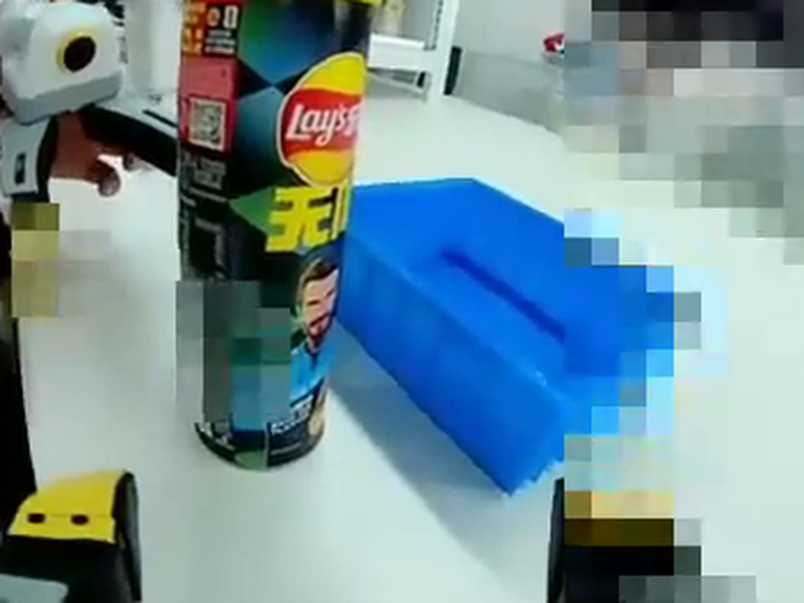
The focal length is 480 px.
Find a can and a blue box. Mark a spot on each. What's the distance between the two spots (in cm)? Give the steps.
Can: pixel (272, 42), depth: about 12.5 cm
Blue box: pixel (505, 318), depth: about 34.9 cm
Offset in the image plane: about 17.5 cm
Depth offset = 34.9 - 12.5 = 22.4 cm
Distance = sqrt(offset in the image plane^2 + depth offset^2) = sqrt(17.5^2 + 22.4^2) = 28.4 cm
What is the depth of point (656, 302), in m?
0.274
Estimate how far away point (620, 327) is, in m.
0.298
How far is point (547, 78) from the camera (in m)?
2.371
